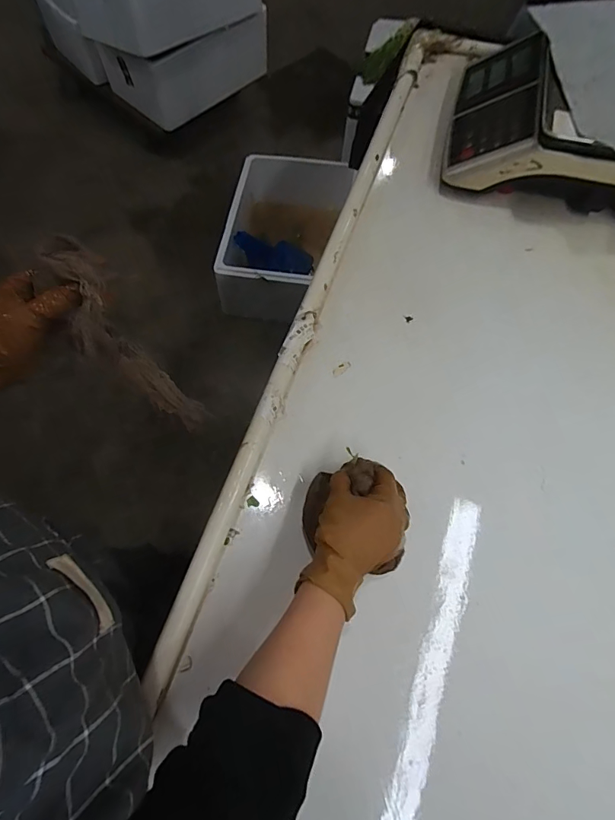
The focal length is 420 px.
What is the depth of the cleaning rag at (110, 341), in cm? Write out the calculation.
Edges: (55, 236), (191, 430)
True size ≈ 25.8 cm
Apparent size = √((191 − 55)² + (430 − 236)²) = 237 px
Depth = focal length × true size / apparent size = 420 × 25.8 / 237 = 45.7 cm
